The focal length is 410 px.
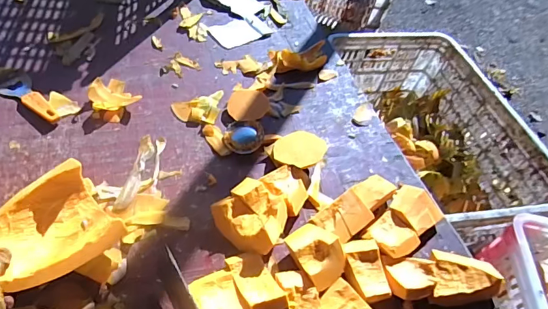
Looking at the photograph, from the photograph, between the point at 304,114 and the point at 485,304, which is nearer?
the point at 485,304

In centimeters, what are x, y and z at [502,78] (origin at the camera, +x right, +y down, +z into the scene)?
(81.5, -27.4, 153.2)

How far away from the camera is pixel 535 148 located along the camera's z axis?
0.89m

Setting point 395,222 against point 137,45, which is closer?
point 395,222

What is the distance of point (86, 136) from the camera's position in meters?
0.60

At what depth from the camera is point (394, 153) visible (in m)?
0.70

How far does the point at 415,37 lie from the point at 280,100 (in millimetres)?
555

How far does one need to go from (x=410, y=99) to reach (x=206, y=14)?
0.65 metres

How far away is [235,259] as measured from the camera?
51.1cm

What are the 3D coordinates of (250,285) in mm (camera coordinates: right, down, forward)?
(-29, 154, 487)

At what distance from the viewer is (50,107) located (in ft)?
2.01

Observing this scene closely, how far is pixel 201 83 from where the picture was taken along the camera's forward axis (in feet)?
2.36

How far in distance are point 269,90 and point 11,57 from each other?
18.43 inches

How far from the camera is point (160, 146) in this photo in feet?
2.01

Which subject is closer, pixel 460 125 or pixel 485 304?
pixel 485 304

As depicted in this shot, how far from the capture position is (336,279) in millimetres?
517

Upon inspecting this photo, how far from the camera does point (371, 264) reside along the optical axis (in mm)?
536

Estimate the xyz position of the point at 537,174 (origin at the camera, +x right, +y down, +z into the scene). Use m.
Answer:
(0.537, 0.040, 0.894)

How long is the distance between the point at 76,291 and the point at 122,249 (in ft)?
0.23

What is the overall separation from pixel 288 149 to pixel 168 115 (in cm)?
20.5

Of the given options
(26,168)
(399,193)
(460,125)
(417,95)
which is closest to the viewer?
(26,168)

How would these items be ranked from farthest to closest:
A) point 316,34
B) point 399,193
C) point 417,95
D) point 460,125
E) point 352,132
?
point 417,95 → point 460,125 → point 316,34 → point 352,132 → point 399,193

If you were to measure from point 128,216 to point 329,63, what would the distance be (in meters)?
0.51
